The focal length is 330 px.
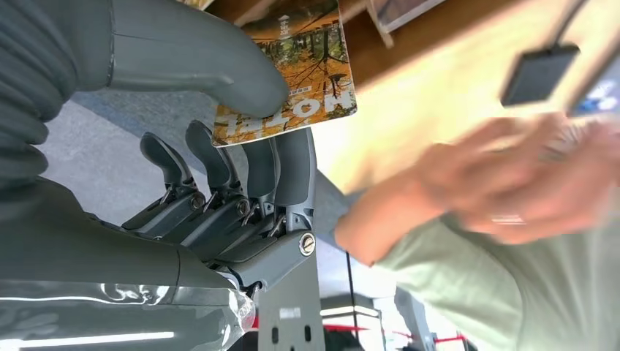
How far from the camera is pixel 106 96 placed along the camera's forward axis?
1.216 meters

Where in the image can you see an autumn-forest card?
(307, 66)
